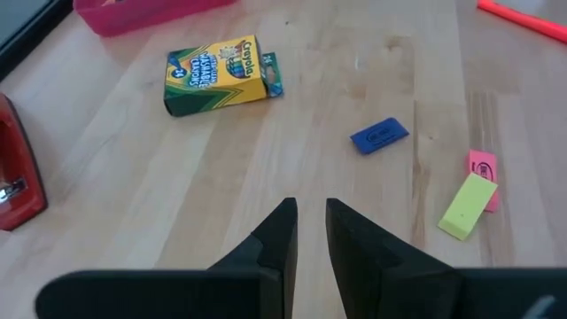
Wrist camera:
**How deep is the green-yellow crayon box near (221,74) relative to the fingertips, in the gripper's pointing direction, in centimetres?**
20 centimetres in the pointing direction.

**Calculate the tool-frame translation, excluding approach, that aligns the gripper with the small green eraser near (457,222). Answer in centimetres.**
It's 11 centimetres right and 6 centimetres down.

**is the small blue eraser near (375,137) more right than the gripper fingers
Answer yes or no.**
yes

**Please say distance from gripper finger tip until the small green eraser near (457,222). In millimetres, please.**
Something like 149 millimetres.

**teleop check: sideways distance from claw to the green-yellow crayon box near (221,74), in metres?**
About 0.07 metres left, I think.

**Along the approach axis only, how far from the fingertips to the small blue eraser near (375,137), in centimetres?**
Around 15 centimetres forward.

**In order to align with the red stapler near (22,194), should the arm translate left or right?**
That's left.

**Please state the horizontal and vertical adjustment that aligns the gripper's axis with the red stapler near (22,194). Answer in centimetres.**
The gripper should go 24 centimetres left and 6 centimetres down.

